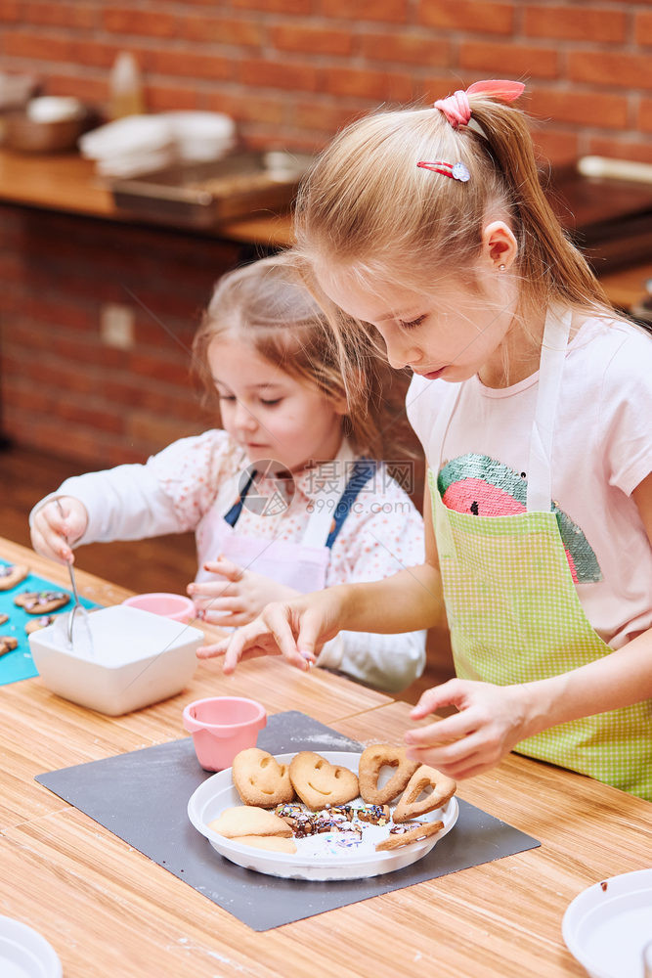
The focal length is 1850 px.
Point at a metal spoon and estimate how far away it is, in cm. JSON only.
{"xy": [74, 587], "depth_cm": 174.4}
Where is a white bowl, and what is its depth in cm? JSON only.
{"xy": [119, 659], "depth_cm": 163.7}
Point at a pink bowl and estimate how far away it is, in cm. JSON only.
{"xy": [223, 729], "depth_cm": 148.8}
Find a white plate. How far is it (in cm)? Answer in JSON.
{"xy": [311, 847], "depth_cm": 137.6}
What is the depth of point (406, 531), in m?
1.712
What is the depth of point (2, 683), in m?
1.661
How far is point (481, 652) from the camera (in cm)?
166.3
